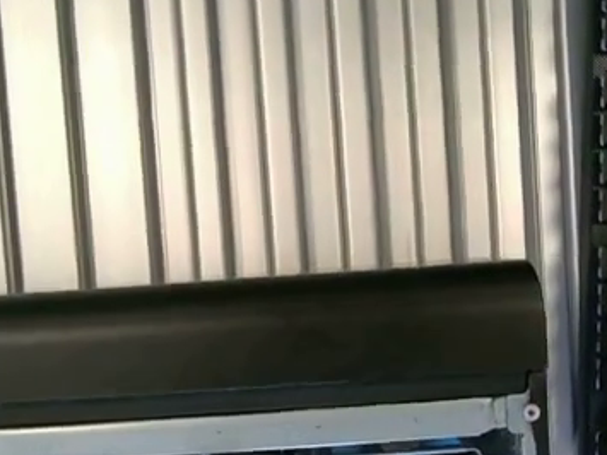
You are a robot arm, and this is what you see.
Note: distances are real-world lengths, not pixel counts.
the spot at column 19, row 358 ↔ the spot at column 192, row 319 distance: 5.1cm.
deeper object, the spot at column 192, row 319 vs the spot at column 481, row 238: The spot at column 481, row 238.
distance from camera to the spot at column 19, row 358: 19.2cm.
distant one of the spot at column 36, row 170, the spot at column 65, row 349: The spot at column 36, row 170.
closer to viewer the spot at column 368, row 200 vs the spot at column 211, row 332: The spot at column 211, row 332.
